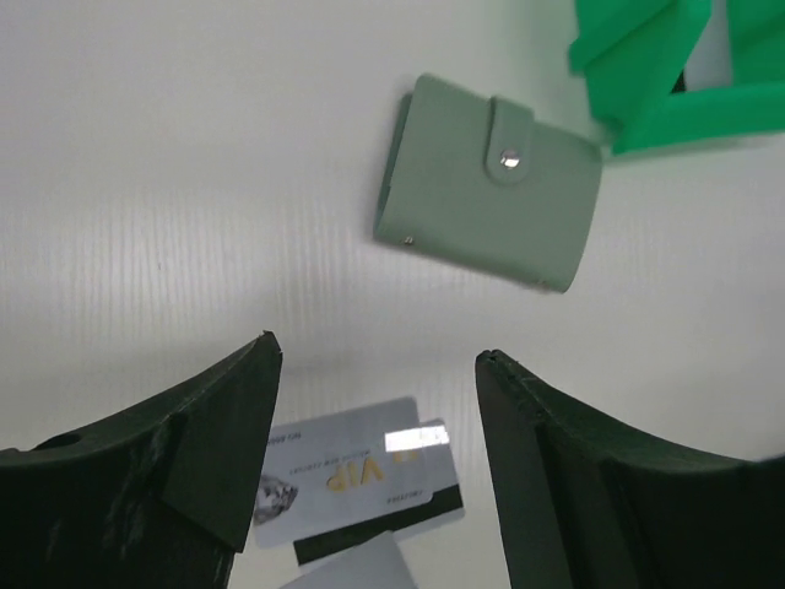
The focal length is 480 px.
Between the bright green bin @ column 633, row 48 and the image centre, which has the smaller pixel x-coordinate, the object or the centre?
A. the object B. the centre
B
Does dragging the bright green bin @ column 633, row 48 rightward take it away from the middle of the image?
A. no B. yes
B
